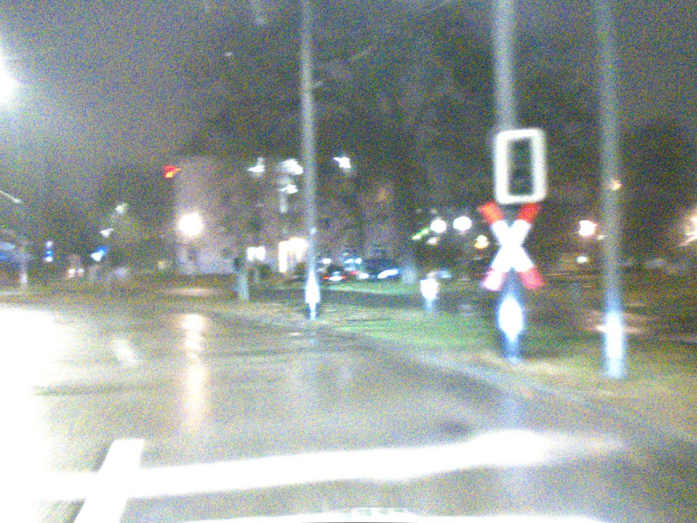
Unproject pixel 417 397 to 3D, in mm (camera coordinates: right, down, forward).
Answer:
(775, 1457, 7911)

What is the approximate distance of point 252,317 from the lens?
19.3 meters

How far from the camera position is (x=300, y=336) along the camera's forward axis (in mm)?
14338

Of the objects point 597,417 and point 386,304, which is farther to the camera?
point 386,304

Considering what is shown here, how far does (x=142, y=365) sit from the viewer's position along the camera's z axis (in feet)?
35.1

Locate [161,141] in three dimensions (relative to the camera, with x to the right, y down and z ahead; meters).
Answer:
(-6.82, -4.18, 25.77)

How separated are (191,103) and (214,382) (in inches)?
724

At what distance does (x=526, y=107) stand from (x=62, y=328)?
94.7 feet

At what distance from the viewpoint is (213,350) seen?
40.9ft

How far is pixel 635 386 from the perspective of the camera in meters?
7.55

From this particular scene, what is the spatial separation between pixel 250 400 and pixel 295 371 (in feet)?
7.12

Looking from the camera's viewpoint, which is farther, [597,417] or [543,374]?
[543,374]

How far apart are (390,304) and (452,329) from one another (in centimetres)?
580

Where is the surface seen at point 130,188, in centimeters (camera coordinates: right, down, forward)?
(-996, -315, 3213)

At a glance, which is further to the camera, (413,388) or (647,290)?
(647,290)

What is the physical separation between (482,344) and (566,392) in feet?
16.2

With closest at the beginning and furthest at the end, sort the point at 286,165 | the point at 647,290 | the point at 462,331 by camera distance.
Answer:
the point at 462,331 < the point at 286,165 < the point at 647,290

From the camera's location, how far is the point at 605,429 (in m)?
6.48

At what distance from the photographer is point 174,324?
18340 mm

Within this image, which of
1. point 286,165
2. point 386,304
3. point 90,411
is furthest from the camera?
point 286,165

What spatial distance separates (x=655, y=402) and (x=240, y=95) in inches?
690

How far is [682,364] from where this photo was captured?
30.4ft

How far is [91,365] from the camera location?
10600mm
